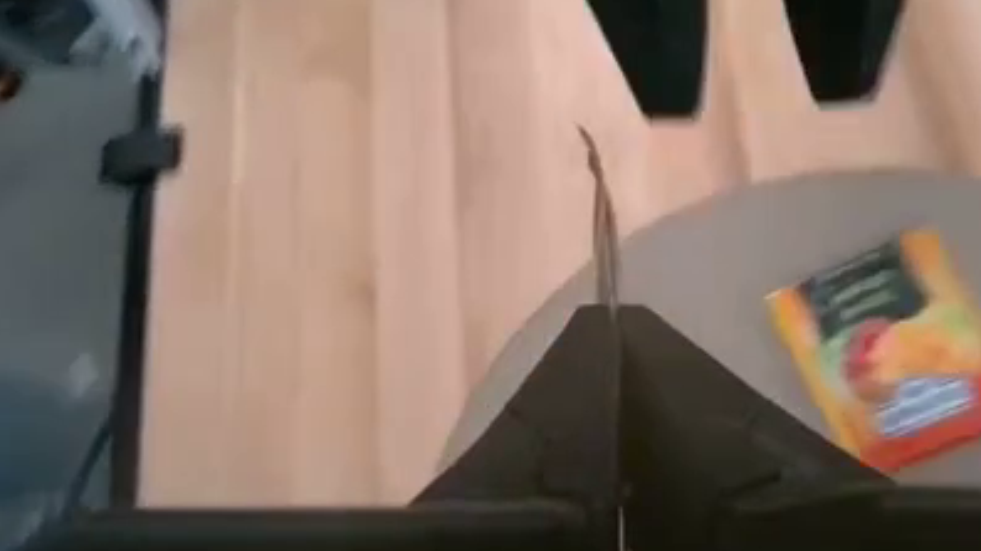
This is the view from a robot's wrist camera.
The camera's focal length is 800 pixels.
**Question:** Measure the width of the orange sachet at pixel (895, 349) from the image. Answer in a sentence.
**Answer:** From the image, the width of the orange sachet at pixel (895, 349) is estimated at 7 cm.

